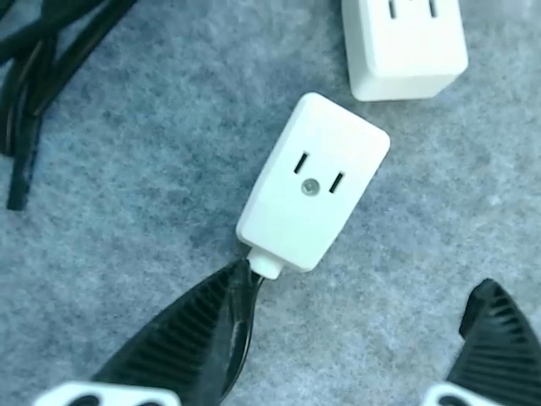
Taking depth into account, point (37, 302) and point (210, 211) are 68 mm apart.
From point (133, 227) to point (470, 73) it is 137 mm.
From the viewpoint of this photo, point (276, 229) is 120 mm away.
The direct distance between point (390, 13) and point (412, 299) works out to 100 mm.
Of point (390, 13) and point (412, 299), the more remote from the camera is point (412, 299).
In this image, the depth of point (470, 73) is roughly 145 mm.
